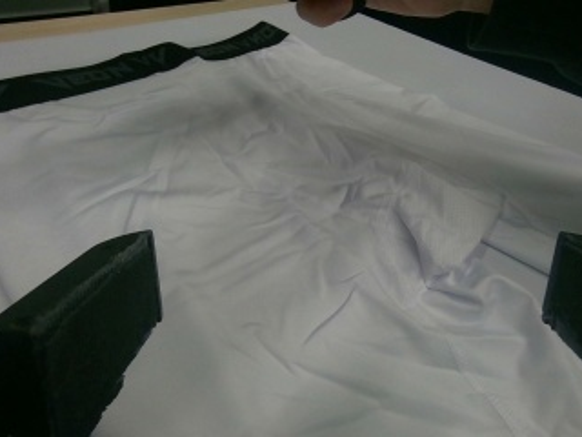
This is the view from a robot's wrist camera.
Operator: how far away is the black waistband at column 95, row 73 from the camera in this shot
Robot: 31cm
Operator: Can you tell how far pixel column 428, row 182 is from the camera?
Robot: 24cm
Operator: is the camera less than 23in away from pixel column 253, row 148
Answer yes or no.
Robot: yes
